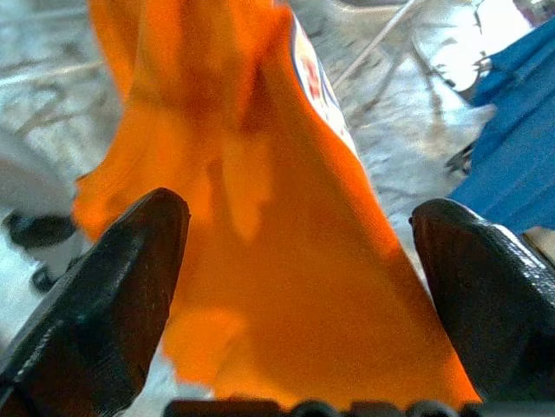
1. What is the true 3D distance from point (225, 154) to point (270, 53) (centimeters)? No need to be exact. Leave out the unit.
4
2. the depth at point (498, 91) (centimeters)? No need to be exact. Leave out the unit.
59
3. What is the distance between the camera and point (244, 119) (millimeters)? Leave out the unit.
118
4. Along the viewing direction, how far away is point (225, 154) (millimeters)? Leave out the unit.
126
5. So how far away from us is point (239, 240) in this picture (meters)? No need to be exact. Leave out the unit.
0.13
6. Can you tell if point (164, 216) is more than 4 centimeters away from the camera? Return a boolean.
True
